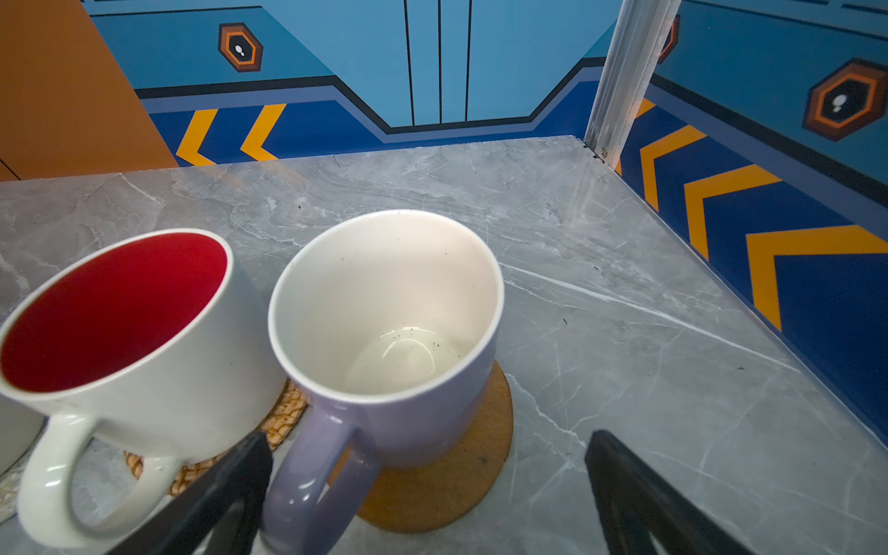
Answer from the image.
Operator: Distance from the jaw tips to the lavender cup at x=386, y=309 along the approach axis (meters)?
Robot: 0.076 meters
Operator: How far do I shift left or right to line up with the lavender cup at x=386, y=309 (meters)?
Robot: 0.023 meters left
